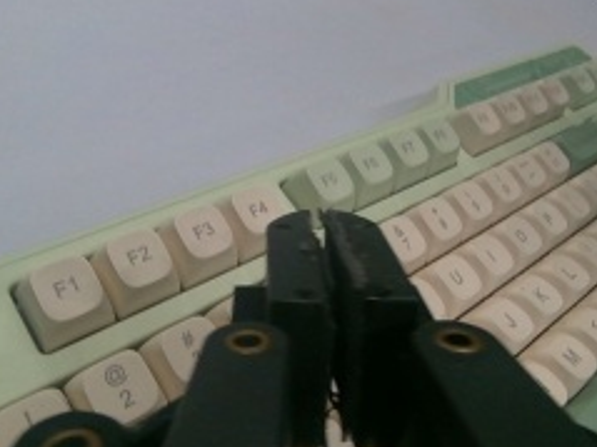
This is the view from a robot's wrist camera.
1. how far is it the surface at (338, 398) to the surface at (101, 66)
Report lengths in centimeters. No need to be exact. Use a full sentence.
A straight line from the surface at (338, 398) to the surface at (101, 66) would be 20 cm long.
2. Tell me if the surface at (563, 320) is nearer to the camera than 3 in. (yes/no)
No.
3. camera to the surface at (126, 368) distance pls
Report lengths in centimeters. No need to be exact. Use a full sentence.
Seen from the camera, the surface at (126, 368) lies at a depth of 12 cm.
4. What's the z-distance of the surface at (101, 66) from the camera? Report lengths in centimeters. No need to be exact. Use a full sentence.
The surface at (101, 66) is at a depth of 23 cm.
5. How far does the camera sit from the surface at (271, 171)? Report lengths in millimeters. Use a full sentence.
The surface at (271, 171) lies at roughly 175 mm from the camera.
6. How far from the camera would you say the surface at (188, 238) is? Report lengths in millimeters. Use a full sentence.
In camera coordinates, the surface at (188, 238) has a depth of 139 mm.
